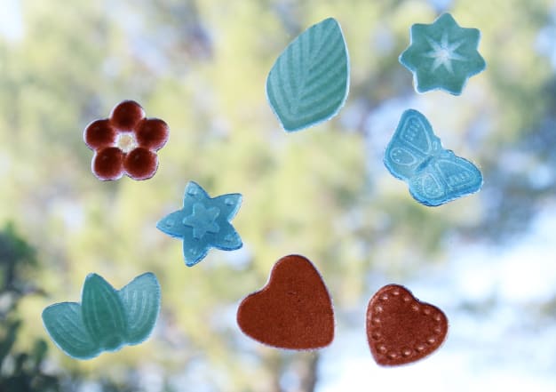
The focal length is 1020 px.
By my estimate, the blue butterfly sticker @ (428, 163) is 423 mm from the camera.
At its longest, the large teal leaf @ (310, 77) measures roughly 50 mm.
Going straight from the large teal leaf @ (310, 77) to the blue star-shaped flower sticker @ (203, 223) covers 75 mm.
In reality, the dark red flower sticker @ (125, 143) is 36 mm wide.
From the image, the width of the felt-textured red shape @ (289, 308) is estimated at 38 mm.
